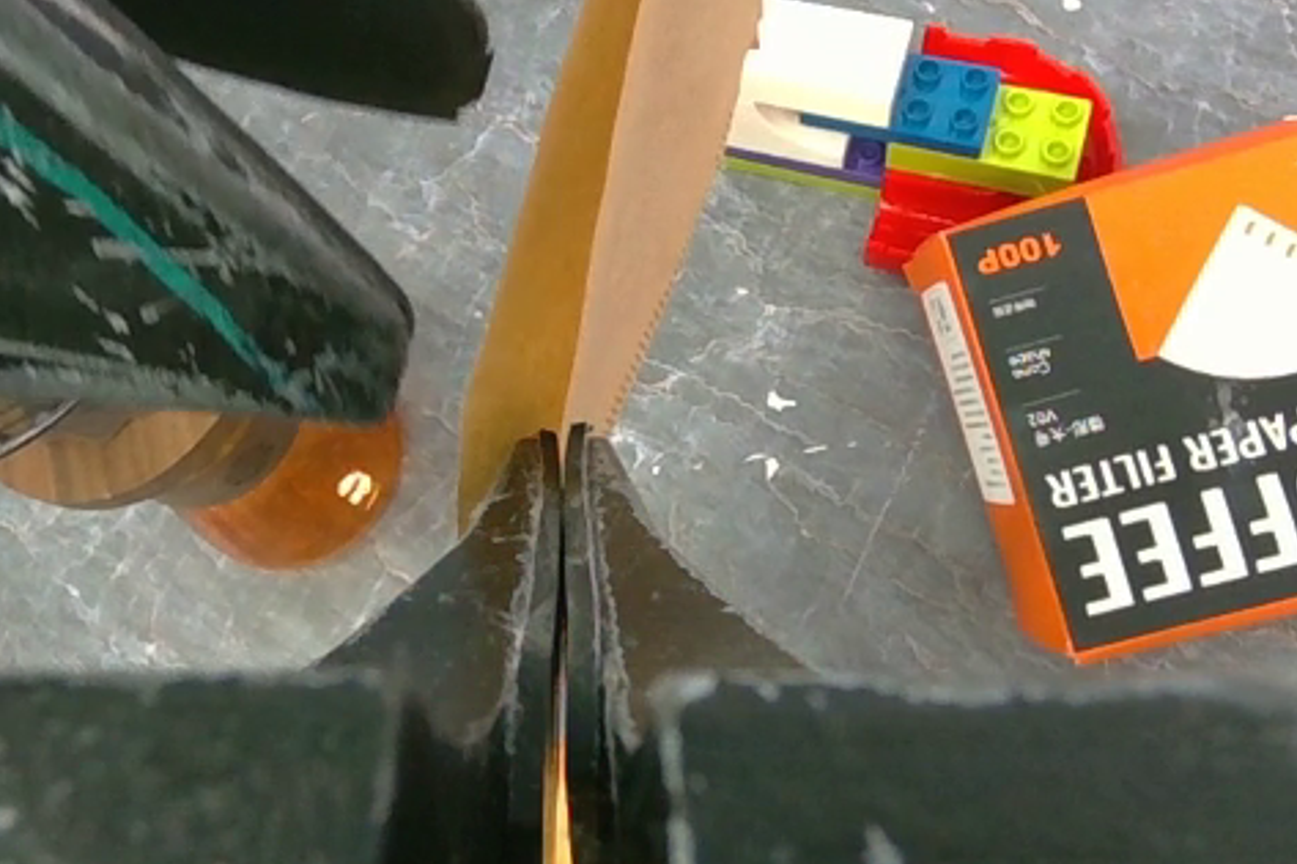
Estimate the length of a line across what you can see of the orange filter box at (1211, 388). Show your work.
True size ≈ 13.6 cm
Endpoints: (1141, 168), (1283, 612)
Apparent size = sqrt((1283 - 1141)^2 + (612 - 168)^2) = 466 px
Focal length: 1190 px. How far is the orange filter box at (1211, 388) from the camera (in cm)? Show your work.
Depth = focal length * true size / apparent size = 1190 * 13.6 / 466 = 34.7 cm
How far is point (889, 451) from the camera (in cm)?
42.9
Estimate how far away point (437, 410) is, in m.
0.468
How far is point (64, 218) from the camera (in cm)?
8.5
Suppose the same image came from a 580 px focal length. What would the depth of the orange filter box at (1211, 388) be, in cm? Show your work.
Depth = focal length * true size / apparent size = 580 * 13.6 / 466 = 16.9 cm
